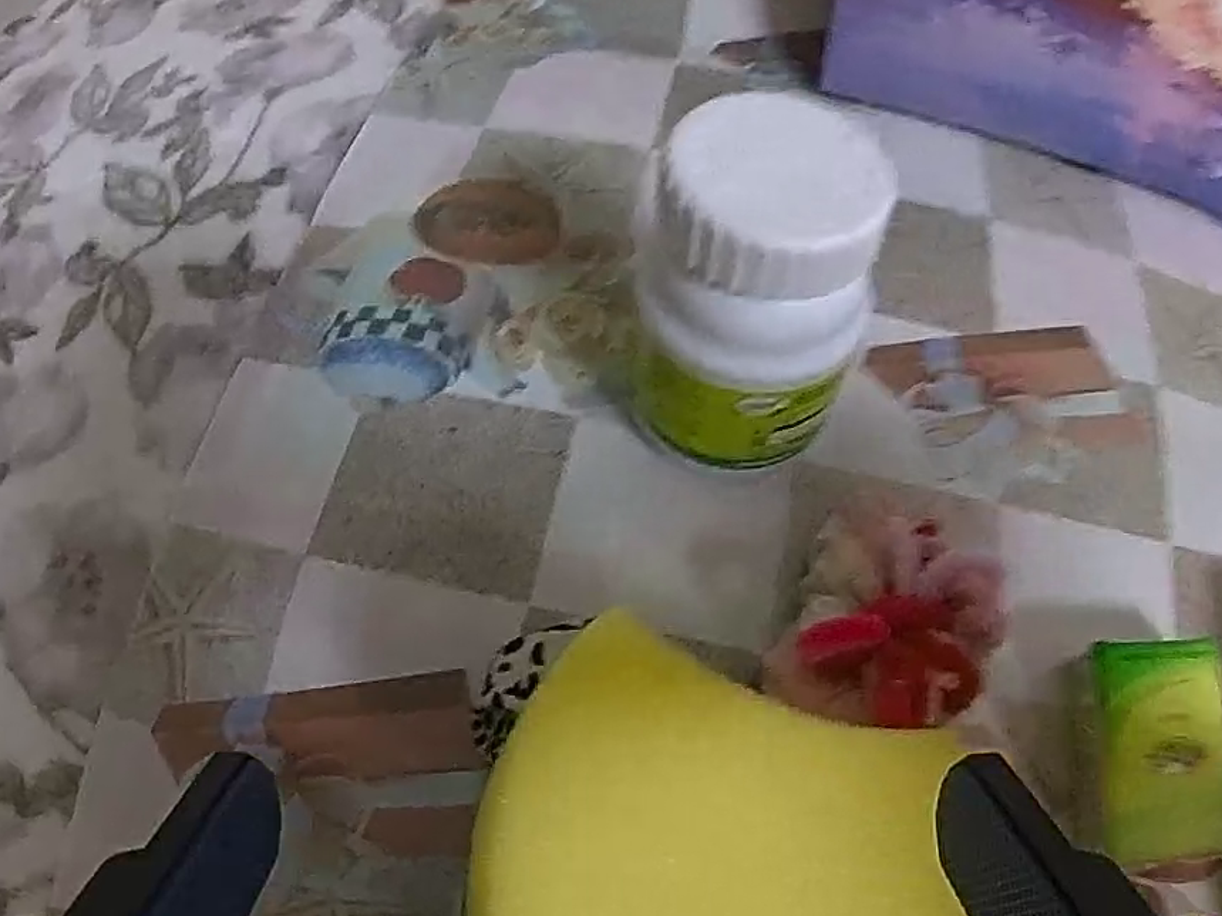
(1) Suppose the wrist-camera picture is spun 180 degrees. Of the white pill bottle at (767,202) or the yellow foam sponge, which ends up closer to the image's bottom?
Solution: the white pill bottle
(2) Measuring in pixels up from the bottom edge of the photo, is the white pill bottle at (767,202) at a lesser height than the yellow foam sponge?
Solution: no
